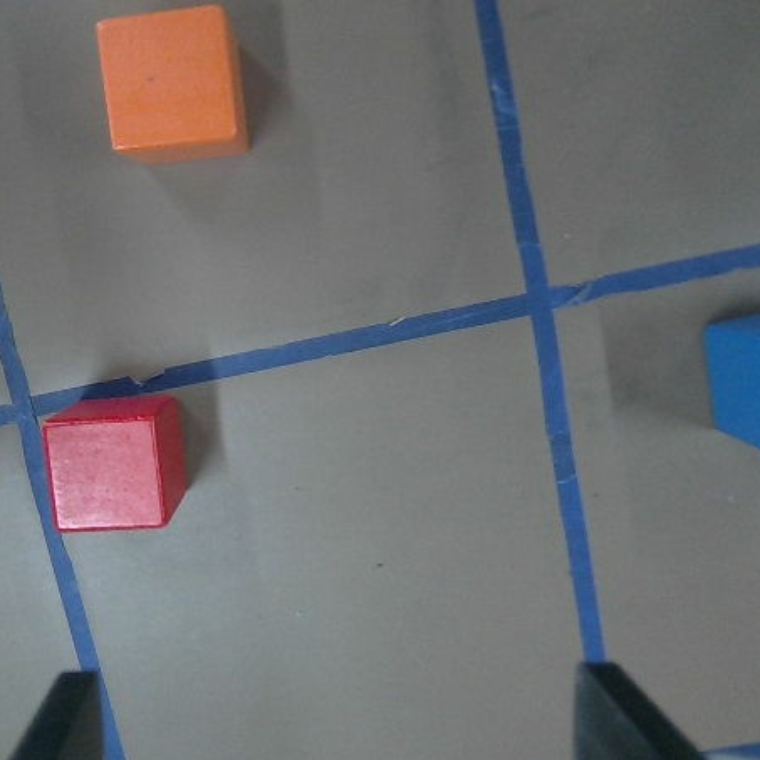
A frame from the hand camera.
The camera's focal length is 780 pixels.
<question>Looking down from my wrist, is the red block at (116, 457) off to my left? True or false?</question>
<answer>true</answer>
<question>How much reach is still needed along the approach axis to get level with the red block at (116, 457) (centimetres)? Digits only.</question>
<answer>16.4</answer>
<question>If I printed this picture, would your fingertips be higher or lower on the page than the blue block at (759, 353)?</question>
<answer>lower</answer>
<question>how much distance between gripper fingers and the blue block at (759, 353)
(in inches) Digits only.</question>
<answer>9.5</answer>
